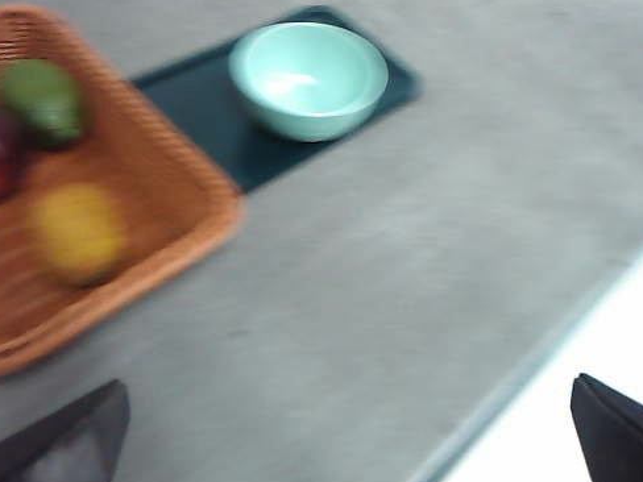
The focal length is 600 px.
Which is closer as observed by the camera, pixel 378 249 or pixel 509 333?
pixel 509 333

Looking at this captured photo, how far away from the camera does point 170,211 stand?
45.1 cm

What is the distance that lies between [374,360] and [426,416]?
5.2cm

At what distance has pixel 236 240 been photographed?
46.8 centimetres

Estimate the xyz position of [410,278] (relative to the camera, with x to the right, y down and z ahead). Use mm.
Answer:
(69, 29, 462)

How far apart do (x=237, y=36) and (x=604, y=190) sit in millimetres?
387

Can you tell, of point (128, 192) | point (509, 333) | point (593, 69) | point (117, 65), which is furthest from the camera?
point (593, 69)

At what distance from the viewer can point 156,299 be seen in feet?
1.412

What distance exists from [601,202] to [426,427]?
0.280 m

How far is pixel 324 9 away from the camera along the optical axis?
652 mm

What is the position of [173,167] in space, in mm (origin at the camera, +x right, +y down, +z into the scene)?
(-105, -52, 434)

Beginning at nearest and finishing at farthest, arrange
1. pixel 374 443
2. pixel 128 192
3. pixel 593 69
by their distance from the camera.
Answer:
1. pixel 374 443
2. pixel 128 192
3. pixel 593 69

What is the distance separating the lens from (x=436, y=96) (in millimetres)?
594

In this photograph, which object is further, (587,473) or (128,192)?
(128,192)

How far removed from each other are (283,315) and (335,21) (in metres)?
0.359

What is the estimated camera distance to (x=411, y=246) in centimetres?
48.0

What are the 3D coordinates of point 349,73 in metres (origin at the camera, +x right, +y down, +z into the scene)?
(0.026, -0.154, 0.550)

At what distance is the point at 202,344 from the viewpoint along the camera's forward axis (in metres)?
0.414

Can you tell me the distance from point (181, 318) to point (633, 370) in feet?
1.092

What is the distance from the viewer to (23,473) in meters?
0.091

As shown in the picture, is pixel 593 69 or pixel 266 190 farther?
pixel 593 69

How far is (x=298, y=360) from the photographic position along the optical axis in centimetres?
41.3

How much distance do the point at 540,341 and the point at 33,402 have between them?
1.141 ft
